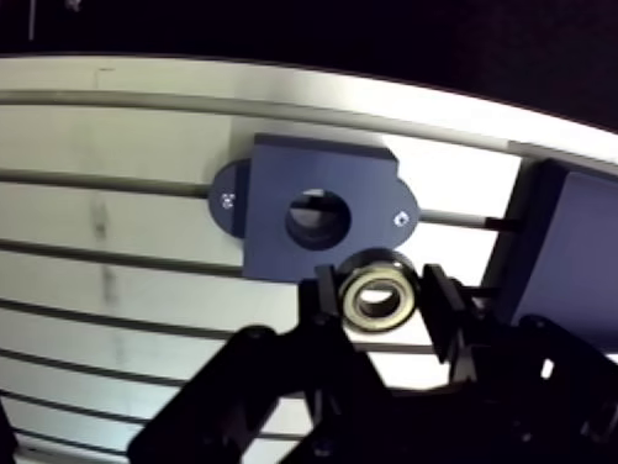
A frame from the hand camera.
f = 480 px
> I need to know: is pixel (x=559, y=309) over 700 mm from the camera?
no
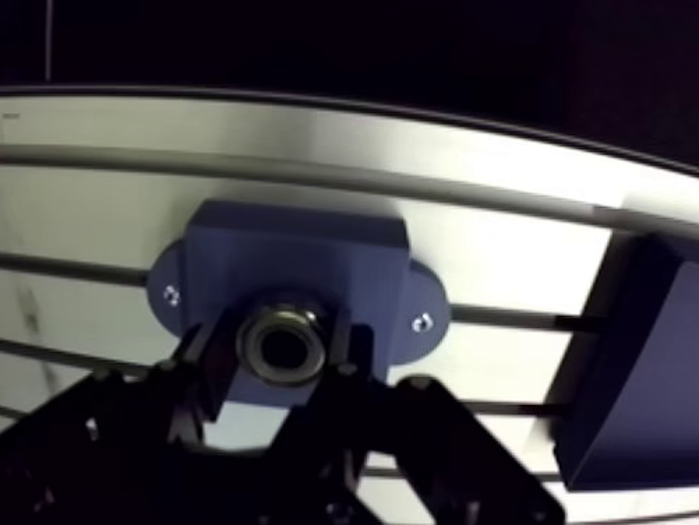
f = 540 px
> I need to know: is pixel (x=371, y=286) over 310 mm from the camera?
no
